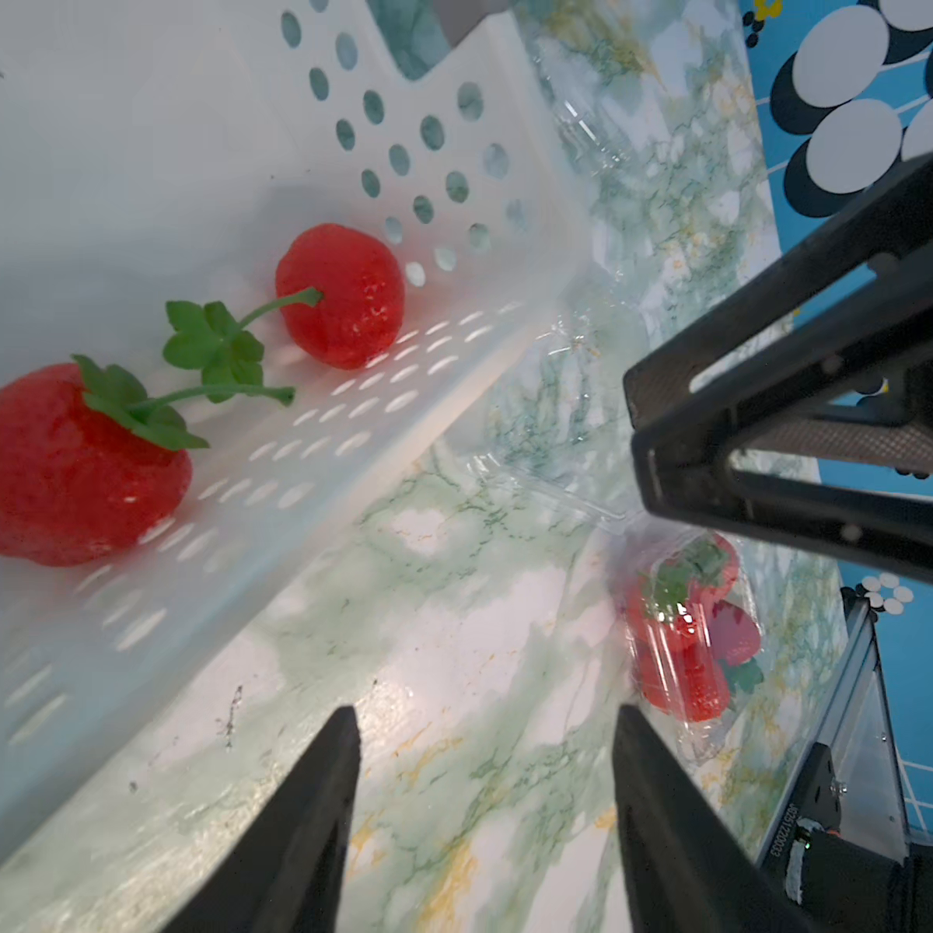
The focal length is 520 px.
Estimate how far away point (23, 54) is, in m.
0.13
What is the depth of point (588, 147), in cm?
29.7
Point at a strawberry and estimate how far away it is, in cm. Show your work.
Position in the image: (335, 260)
Opposite edges: (281, 259), (399, 331)
Size in the image = sqrt((399 - 281)^2 + (331 - 259)^2) = 138 px
Actual size: about 4.0 cm
Distance = focal length * actual size / size in the image = 520 * 4.0 / 138 = 15.1 cm
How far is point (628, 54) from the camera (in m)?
0.34
